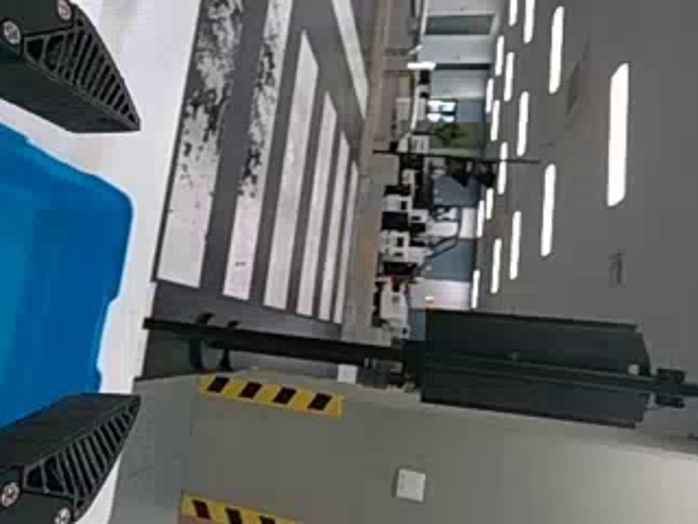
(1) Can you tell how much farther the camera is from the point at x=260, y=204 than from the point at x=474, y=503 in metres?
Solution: It's 0.99 meters deeper.
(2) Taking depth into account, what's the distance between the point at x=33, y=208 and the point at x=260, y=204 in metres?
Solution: It comes to 2.75 meters.
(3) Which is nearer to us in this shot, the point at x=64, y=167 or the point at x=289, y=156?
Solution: I'd say the point at x=64, y=167.
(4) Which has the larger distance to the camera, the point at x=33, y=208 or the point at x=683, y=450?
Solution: Probably the point at x=683, y=450.
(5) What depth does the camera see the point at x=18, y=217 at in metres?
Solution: 0.46 meters or so.
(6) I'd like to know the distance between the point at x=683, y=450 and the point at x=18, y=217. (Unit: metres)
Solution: It's about 2.71 meters.
